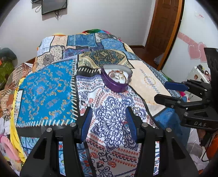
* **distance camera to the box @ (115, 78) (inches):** 9
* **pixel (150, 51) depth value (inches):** 72
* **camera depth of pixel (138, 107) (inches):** 8
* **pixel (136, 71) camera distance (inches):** 13
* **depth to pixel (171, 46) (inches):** 33
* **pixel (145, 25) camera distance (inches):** 60
